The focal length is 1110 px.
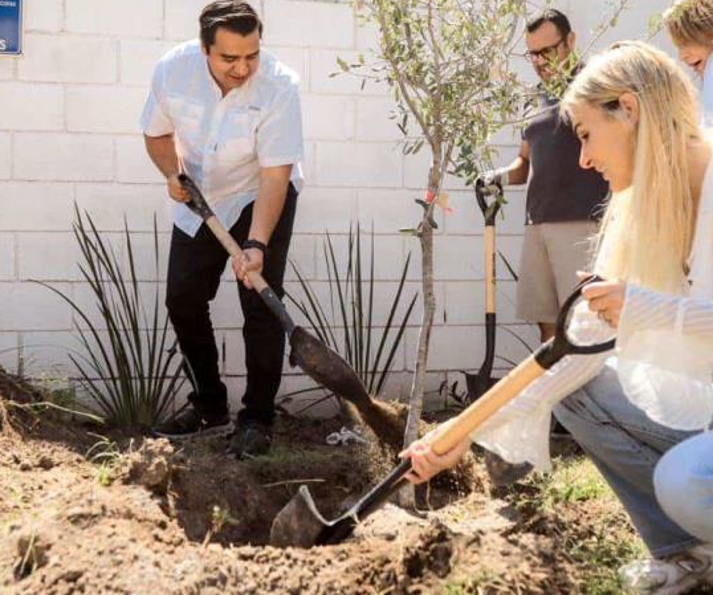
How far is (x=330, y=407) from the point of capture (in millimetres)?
4759

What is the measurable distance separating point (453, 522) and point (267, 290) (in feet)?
3.39

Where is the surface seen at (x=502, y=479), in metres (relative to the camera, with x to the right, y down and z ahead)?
(0.45, 0.56, 3.40)

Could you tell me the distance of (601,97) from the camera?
2.21 meters

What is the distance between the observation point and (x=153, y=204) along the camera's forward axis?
4.59 metres

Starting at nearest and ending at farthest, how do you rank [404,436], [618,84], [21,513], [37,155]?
1. [618,84]
2. [21,513]
3. [404,436]
4. [37,155]

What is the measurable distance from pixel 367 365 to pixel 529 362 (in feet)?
8.01

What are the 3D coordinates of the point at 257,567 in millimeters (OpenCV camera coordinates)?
(-213, 583, 2372)

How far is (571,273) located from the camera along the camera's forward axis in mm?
4239

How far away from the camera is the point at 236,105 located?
12.9 feet

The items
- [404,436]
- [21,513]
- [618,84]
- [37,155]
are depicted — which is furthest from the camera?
[37,155]

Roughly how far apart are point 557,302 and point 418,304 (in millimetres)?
713

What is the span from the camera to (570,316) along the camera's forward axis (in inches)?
90.1

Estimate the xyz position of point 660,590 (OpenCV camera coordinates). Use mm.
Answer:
(686, 661, 2488)

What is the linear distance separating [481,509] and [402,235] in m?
1.78

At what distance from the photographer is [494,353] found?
16.0ft

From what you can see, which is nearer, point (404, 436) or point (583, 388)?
point (583, 388)

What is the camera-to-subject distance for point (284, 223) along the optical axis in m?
3.98

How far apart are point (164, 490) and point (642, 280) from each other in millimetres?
1470

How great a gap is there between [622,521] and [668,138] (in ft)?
4.37

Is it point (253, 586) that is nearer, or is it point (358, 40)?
point (253, 586)

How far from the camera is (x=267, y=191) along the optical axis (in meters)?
3.84

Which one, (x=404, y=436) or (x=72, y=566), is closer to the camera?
(x=72, y=566)
